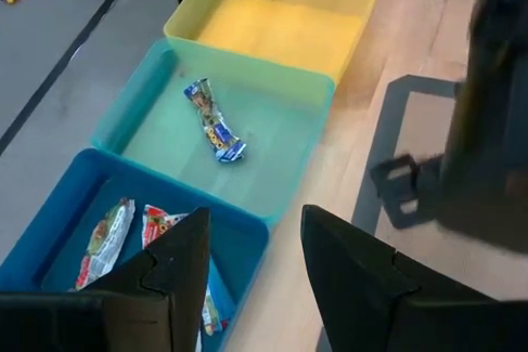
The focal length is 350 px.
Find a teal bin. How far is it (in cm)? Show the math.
Location: (273, 96)
Endpoints: (132, 76), (309, 156)
Size in the image = √((309 − 132)² + (156 − 76)²) = 194 px
Real size ≈ 25.7 cm
Depth = focal length × real size / size in the image = 350 × 25.7 / 194 = 46.4 cm
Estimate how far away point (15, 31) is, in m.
2.157
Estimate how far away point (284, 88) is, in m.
0.454
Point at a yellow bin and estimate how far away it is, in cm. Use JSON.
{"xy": [277, 11], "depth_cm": 55.5}
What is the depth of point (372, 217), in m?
0.386
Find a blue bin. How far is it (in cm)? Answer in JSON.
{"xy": [103, 178], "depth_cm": 47.0}
